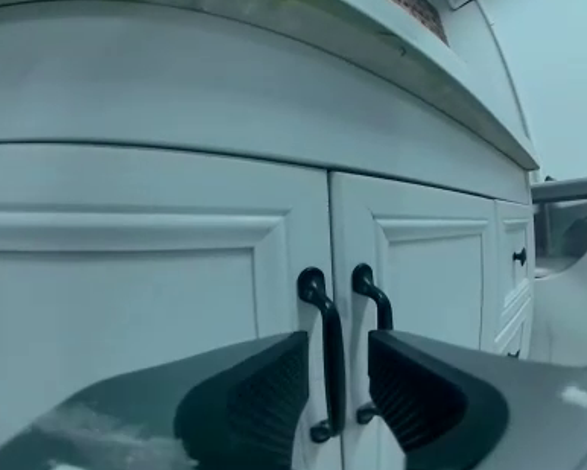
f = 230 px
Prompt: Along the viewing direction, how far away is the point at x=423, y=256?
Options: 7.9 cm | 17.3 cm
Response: 17.3 cm

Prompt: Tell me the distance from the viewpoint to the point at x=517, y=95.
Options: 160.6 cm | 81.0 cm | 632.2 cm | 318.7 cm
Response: 81.0 cm

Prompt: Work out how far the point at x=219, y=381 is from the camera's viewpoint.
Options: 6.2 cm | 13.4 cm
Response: 6.2 cm

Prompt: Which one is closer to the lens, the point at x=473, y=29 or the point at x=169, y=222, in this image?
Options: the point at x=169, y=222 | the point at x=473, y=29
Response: the point at x=169, y=222

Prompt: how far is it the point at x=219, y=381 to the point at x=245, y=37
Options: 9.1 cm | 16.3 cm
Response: 16.3 cm

